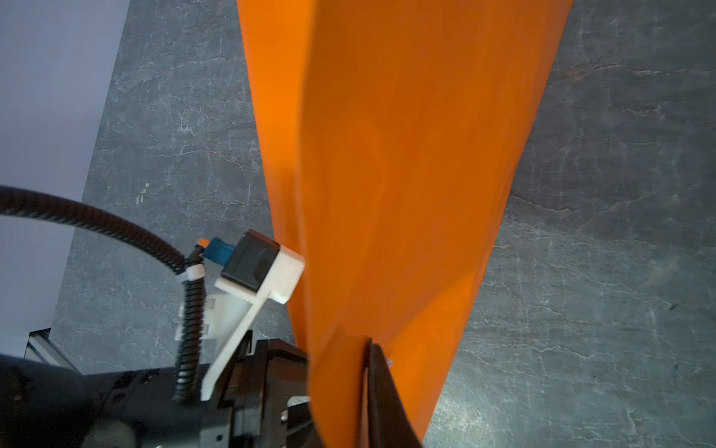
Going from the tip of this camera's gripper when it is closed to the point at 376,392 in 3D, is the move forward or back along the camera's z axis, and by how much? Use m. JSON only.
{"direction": "back", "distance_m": 0.026}

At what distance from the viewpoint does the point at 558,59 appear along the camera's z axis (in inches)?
7.89

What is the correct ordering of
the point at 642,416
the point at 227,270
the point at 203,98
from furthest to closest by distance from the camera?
the point at 203,98, the point at 642,416, the point at 227,270

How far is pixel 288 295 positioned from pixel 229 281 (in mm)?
29

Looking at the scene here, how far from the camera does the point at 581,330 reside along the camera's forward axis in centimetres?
18.3

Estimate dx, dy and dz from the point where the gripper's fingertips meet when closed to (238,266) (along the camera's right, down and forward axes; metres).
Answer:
(-0.060, -0.027, 0.029)

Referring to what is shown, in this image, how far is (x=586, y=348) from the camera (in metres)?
0.182

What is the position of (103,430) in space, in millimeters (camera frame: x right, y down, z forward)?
(-131, 102, 128)

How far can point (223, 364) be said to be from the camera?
0.434 feet

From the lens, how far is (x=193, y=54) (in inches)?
13.98

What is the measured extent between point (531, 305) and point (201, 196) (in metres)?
0.376

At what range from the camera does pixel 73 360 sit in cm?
40.2

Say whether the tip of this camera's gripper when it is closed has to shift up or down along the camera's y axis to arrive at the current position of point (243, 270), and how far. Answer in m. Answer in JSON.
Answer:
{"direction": "up", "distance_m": 0.025}

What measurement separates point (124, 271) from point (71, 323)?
15.6cm

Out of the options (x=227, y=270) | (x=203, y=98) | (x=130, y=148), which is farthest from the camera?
(x=130, y=148)

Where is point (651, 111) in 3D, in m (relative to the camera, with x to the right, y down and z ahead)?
(0.206, -0.069, 0.178)

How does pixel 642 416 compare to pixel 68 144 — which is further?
pixel 68 144

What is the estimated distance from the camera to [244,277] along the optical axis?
0.124 meters

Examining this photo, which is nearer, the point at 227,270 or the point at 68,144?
the point at 227,270

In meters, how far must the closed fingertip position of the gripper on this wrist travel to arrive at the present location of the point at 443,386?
0.160

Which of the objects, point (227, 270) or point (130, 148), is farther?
point (130, 148)

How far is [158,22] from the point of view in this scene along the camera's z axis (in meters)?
0.390

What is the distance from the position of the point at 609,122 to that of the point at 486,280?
142 mm

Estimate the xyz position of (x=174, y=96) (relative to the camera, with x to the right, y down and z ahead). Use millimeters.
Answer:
(-271, -162, 363)

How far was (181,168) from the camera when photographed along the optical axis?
345mm

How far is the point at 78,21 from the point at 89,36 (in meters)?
0.019

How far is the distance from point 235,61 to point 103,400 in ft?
1.112
